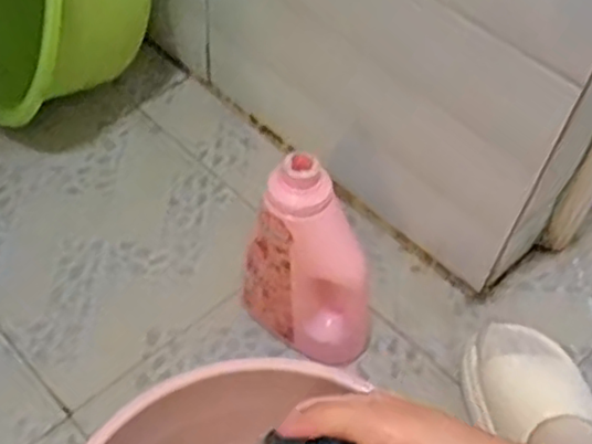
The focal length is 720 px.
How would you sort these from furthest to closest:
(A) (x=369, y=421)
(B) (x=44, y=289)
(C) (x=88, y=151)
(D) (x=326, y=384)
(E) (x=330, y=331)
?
(C) (x=88, y=151) > (B) (x=44, y=289) > (E) (x=330, y=331) > (D) (x=326, y=384) > (A) (x=369, y=421)

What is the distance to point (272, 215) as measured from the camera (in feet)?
2.014

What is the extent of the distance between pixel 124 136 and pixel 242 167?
0.151 metres

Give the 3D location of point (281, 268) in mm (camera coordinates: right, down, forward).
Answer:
(-13, 42, 646)

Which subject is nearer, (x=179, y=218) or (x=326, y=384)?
(x=326, y=384)

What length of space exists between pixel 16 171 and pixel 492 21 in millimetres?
557

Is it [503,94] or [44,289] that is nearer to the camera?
[503,94]

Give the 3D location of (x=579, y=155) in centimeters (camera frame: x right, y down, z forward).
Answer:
(25.9, -6.1, 66.5)

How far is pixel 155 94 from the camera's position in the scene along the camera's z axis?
91.9 cm

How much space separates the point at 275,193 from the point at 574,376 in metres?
0.326

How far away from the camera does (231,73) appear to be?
0.898 metres

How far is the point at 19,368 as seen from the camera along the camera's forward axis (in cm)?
68.9

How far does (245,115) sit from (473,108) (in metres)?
0.355

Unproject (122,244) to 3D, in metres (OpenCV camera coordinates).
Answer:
(-0.193, 0.025, 0.790)

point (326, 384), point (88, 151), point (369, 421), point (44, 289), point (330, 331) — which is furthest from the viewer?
point (88, 151)

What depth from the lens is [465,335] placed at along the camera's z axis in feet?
2.455

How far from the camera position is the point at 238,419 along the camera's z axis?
1.907 ft

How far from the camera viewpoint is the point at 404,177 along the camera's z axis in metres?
0.755

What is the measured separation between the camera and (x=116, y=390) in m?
0.685

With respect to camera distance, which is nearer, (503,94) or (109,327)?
(503,94)

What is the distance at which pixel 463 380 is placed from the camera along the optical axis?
69.6 cm

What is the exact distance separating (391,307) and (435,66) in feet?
0.846

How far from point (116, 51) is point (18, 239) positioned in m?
0.234
